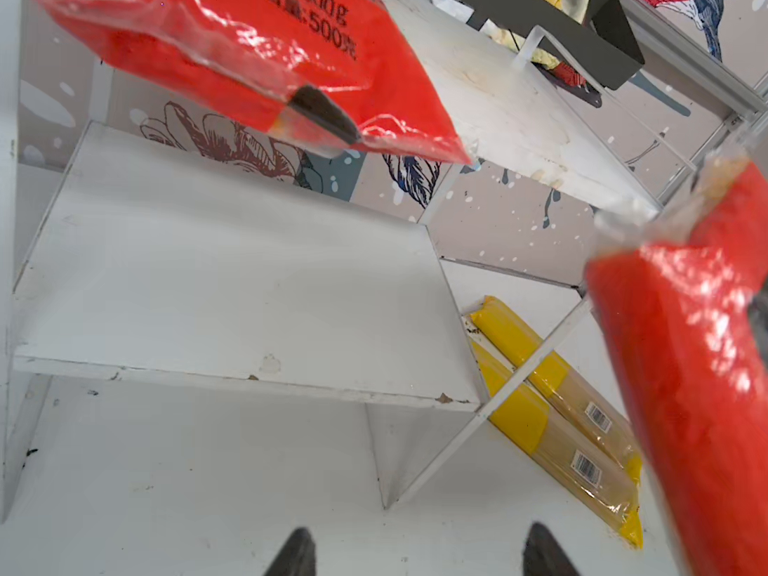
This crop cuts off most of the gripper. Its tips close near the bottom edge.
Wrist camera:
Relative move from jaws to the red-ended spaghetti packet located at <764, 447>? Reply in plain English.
8.2 centimeters right, 0.5 centimeters up and 1.9 centimeters forward from the fingertips.
